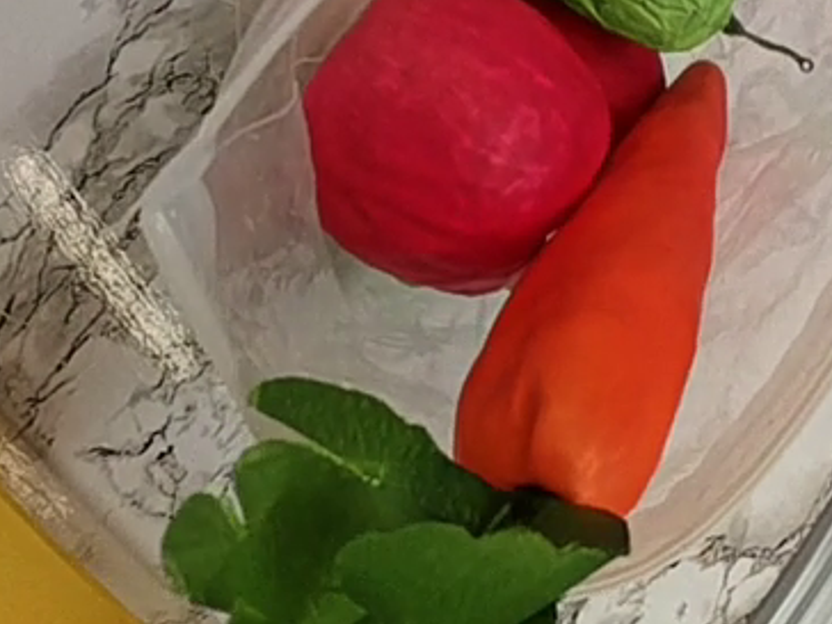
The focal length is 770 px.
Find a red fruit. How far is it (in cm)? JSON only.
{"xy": [458, 117], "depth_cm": 15.2}
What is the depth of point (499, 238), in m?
0.161
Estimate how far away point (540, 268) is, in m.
0.151
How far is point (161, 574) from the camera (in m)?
0.239
